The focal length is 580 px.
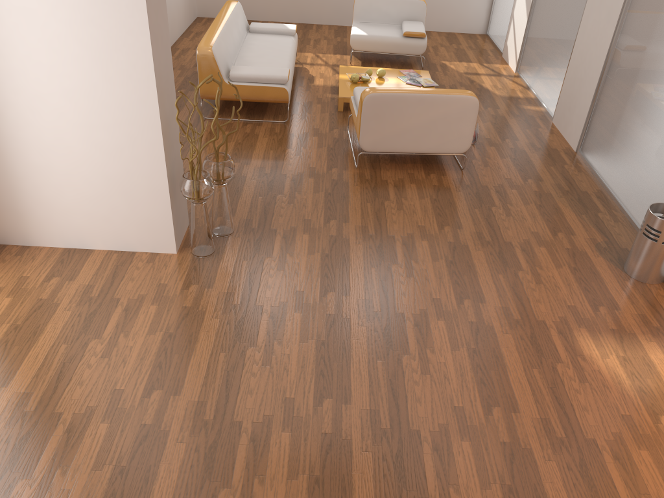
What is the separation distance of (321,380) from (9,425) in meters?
1.39

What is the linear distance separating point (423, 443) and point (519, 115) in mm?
4289

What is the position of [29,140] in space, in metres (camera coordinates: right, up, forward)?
(-1.67, 0.60, 3.18)

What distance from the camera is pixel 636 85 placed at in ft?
14.0

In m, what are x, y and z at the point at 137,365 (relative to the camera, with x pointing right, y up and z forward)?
(-0.96, -0.57, 2.83)

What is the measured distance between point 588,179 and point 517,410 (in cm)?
275

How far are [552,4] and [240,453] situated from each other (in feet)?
18.4

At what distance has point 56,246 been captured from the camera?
3588 mm

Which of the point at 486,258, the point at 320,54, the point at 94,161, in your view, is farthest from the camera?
the point at 320,54

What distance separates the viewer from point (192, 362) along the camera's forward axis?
286cm

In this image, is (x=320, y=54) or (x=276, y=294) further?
(x=320, y=54)

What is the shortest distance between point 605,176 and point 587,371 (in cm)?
228

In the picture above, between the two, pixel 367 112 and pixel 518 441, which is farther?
pixel 367 112

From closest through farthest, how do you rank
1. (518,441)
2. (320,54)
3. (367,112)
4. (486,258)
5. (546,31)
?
(518,441) < (486,258) < (367,112) < (546,31) < (320,54)

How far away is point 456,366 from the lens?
2939 mm

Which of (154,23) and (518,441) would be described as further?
(154,23)

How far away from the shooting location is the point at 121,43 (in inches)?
113

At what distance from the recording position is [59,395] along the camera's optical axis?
2.65m

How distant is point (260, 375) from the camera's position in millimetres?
2818

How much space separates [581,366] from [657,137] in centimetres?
193

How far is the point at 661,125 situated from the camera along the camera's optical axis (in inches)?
154

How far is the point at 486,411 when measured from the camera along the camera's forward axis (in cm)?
271

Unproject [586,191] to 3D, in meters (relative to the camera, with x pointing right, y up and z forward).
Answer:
(2.03, 0.46, 4.59)
